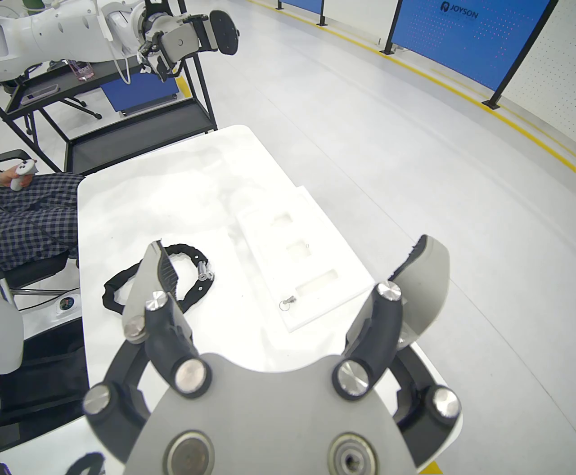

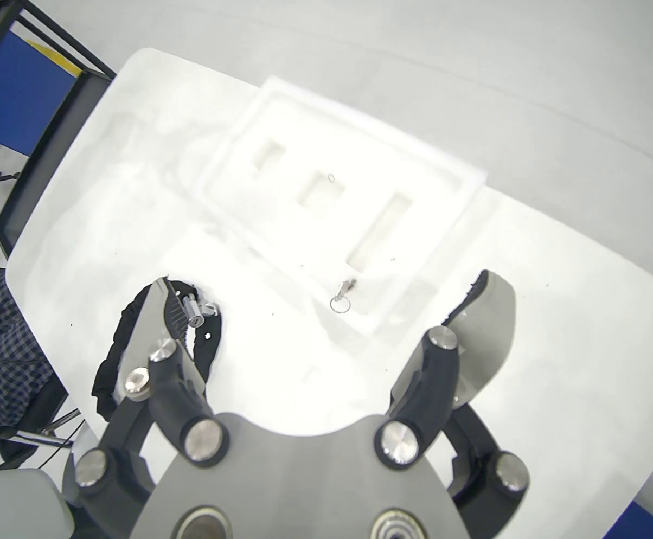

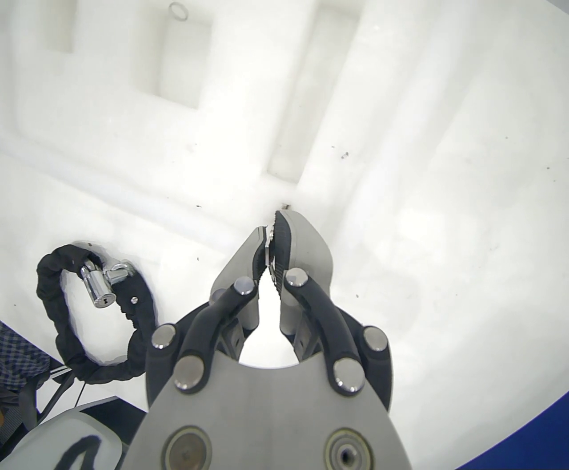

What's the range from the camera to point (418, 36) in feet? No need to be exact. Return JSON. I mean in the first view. {"value_ft": 7}
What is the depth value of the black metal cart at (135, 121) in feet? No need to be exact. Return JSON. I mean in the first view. {"value_ft": 4}
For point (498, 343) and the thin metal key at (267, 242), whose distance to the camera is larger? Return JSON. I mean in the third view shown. {"value": "point (498, 343)"}
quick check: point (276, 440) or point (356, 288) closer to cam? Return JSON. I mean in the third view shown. {"value": "point (276, 440)"}
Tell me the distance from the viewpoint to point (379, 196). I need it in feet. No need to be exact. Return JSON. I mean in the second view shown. {"value_ft": 1}
